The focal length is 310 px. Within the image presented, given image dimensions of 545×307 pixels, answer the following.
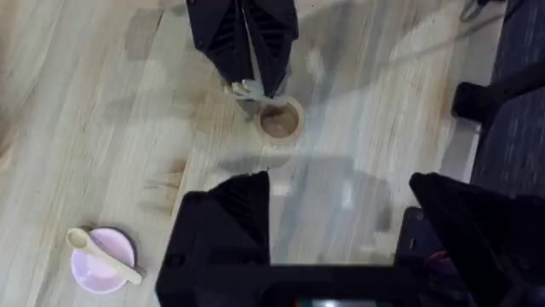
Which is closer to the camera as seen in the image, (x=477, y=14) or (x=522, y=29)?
(x=477, y=14)

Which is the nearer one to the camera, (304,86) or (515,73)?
(515,73)

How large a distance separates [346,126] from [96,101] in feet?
1.09

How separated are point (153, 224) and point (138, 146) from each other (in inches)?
4.08

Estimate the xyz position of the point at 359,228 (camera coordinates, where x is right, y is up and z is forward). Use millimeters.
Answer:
(113, -90, 389)

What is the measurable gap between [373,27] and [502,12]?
173 millimetres

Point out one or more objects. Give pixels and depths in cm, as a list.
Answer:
- pink plate [93,274]: 38.6 cm

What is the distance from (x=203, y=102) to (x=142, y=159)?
0.355 feet

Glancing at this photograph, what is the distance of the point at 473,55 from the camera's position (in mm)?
409

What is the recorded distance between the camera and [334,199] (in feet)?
1.29

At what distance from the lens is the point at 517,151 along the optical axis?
3.716 ft

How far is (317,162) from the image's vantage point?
15.71 inches

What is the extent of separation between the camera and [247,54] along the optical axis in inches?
10.33

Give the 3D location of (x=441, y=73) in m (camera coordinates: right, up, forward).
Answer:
(0.226, 0.109, 0.408)

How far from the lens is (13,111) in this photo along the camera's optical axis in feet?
1.36

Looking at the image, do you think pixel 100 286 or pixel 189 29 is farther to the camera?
pixel 189 29

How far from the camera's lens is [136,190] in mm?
400

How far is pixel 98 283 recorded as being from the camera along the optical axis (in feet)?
1.25
